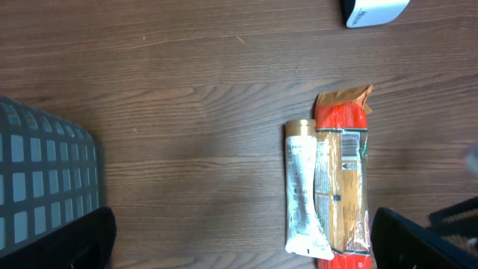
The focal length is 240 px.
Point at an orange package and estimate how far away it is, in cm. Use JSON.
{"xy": [342, 110], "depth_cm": 36.9}
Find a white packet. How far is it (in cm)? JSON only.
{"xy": [308, 243], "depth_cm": 36.0}
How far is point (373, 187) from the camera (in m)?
0.406
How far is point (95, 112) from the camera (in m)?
0.423
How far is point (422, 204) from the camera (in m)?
0.402
